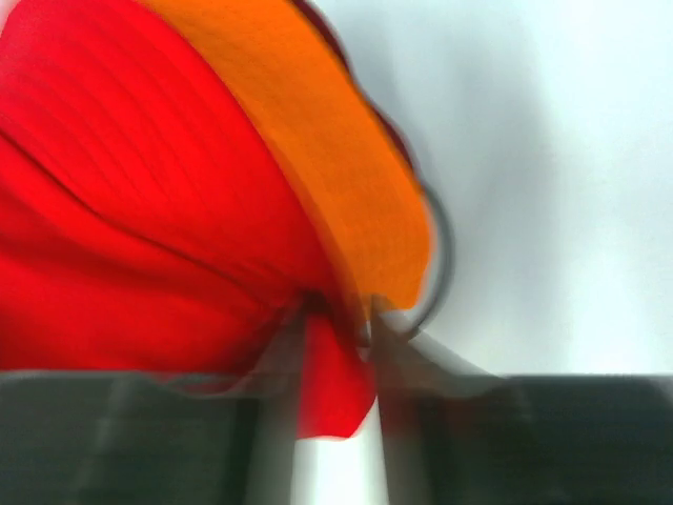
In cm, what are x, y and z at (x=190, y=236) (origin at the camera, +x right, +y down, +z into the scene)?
(-4.5, -0.4, 12.5)

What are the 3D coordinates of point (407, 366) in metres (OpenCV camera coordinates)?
(0.014, 0.023, 0.082)

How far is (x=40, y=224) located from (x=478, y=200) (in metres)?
0.236

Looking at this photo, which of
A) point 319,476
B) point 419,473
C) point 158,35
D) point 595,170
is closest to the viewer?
point 419,473

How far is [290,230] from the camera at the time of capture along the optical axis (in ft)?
0.439

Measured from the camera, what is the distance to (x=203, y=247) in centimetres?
12.6

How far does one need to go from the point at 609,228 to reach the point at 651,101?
2.78 inches

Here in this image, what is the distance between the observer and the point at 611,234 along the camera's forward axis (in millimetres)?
229

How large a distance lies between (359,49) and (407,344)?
29.3 cm

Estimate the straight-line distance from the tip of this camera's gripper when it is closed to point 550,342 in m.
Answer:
0.167

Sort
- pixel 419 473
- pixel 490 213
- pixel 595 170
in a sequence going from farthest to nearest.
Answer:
pixel 490 213 → pixel 595 170 → pixel 419 473

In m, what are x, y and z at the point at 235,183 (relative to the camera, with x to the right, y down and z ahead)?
(-0.032, -0.020, 0.126)

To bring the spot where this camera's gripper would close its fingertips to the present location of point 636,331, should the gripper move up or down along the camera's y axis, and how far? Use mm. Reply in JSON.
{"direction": "down", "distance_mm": 29}

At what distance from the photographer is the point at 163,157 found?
0.402 feet

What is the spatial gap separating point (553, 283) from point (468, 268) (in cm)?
5.2

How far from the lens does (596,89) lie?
235 mm

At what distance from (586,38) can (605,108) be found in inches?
1.73

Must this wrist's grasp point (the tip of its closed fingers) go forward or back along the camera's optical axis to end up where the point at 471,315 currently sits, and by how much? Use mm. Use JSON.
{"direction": "forward", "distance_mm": 126}

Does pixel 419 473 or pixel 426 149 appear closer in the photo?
pixel 419 473

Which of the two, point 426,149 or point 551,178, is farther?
point 426,149

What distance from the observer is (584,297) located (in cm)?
23.7

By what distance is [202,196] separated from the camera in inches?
4.87

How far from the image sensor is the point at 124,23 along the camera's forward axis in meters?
0.122

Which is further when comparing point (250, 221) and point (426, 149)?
point (426, 149)

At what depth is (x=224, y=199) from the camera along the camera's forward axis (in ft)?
0.411

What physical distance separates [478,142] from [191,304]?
0.711ft

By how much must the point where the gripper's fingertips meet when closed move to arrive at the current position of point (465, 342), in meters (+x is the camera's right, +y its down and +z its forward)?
(0.087, 0.046, 0.128)
